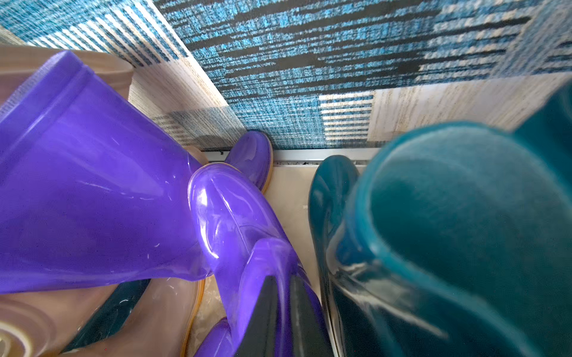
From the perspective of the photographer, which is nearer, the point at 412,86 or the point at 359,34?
the point at 359,34

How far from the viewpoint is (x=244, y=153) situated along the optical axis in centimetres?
35.2

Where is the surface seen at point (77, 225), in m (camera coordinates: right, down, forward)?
(-0.158, 0.035, 0.155)

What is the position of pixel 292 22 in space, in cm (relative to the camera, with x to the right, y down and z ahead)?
(0.9, -14.0, 19.5)

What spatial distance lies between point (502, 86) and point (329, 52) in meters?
0.20

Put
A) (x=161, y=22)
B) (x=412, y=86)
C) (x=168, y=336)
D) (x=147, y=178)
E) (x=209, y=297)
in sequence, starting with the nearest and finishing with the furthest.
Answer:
(x=147, y=178) < (x=161, y=22) < (x=412, y=86) < (x=168, y=336) < (x=209, y=297)

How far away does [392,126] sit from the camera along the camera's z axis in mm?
307

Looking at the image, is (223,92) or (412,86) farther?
(223,92)

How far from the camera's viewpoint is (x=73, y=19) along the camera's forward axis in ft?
0.73

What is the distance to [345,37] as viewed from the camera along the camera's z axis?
0.658 ft

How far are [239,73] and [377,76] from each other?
17.0cm

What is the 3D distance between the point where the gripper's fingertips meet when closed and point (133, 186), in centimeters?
16.0

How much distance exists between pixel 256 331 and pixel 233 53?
254 mm

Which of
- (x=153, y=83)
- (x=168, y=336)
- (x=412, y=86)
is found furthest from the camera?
(x=153, y=83)

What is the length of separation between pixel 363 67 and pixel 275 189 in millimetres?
219

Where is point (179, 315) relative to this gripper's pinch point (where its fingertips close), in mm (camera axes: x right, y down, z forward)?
(-152, 139, 199)

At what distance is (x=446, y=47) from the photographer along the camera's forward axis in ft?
0.64

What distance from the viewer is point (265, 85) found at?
27.2cm

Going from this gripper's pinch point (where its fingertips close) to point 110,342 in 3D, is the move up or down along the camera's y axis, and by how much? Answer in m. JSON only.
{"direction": "down", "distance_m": 0.118}

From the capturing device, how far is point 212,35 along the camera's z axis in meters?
0.22

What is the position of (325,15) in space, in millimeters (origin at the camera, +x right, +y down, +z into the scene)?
(39, -139, 186)

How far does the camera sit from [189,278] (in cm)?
26.2

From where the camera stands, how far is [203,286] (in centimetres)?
33.4

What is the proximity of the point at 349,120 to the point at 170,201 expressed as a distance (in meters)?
0.26

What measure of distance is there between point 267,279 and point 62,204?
16.4cm

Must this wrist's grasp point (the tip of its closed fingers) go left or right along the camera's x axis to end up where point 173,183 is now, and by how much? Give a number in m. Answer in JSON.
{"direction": "left", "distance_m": 0.110}
